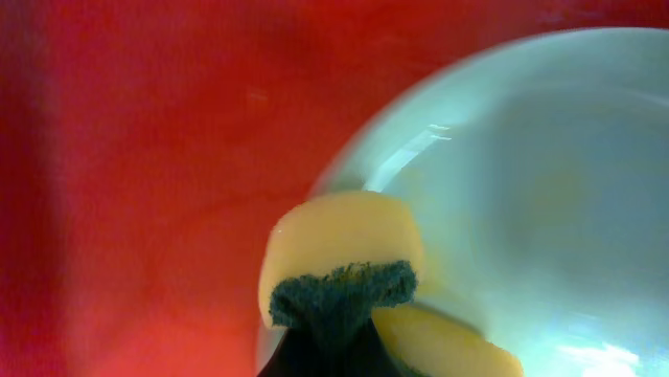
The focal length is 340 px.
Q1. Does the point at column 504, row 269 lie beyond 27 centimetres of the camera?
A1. Nope.

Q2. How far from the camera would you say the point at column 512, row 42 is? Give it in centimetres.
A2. 11.5

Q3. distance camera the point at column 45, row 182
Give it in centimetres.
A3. 11.9

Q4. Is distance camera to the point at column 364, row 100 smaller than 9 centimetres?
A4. Nope.

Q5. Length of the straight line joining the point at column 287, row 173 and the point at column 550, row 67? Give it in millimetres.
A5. 93

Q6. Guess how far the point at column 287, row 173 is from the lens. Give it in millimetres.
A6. 118

